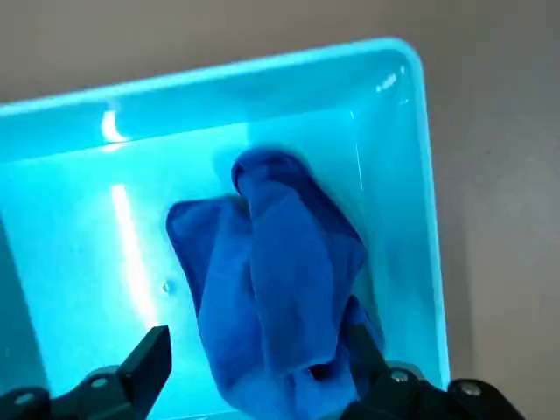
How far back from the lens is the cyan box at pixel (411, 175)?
6.2 inches
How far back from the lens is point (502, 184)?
9.6 inches
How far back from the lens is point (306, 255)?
7.7 inches
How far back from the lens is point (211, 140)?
9.3 inches
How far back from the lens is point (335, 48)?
5.3 inches
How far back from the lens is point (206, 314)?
8.6 inches
